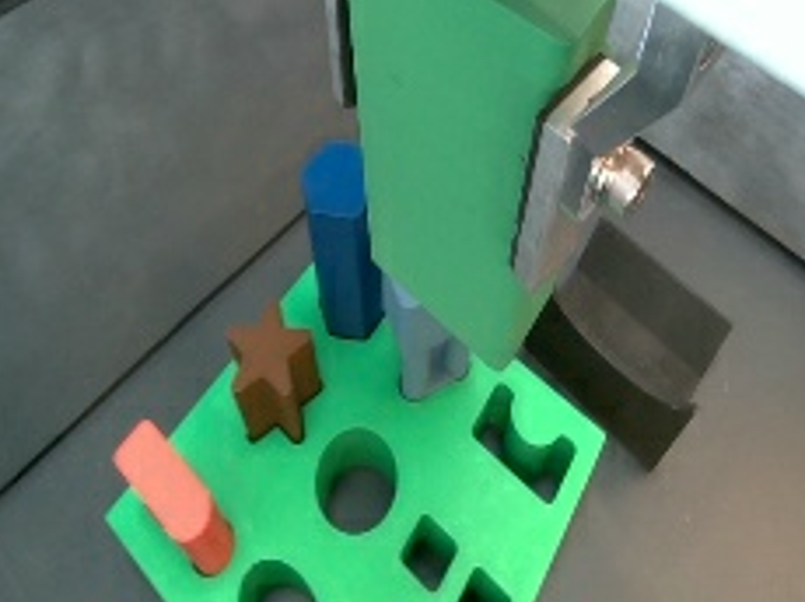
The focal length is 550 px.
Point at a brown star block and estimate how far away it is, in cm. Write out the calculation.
Position in the image: (278, 372)
Opposite edges: (237, 378), (317, 368)
Span in the image = sqrt((317 - 237)**2 + (378 - 368)**2) = 81 px
Physical span ~ 5.2 cm
Distance from the camera = focal length * physical span / span in the image = 550 * 5.2 / 81 = 35.3 cm
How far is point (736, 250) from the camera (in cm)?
50.0
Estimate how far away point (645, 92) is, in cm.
10.1
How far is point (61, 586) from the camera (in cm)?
36.4
